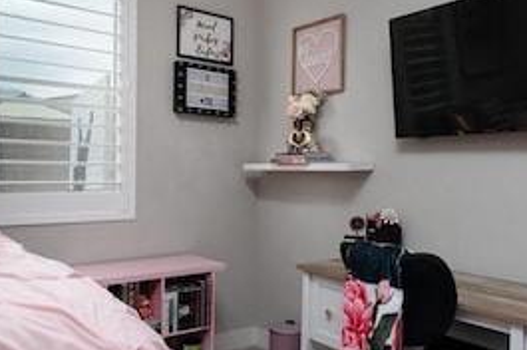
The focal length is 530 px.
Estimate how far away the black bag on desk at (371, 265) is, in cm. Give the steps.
Opposite edges: (339, 252), (403, 252)
Real size ~ 22.7 cm
Size in the image = 403 - 339 = 64 px
Depth = focal length * real size / size in the image = 530 * 22.7 / 64 = 188.0 cm
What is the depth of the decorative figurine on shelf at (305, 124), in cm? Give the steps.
Opposite edges: (307, 91), (303, 155)
Real size ~ 36.5 cm
Size in the image = sqrt((307 - 303)**2 + (155 - 91)**2) = 64 px
Depth = focal length * real size / size in the image = 530 * 36.5 / 64 = 302.3 cm
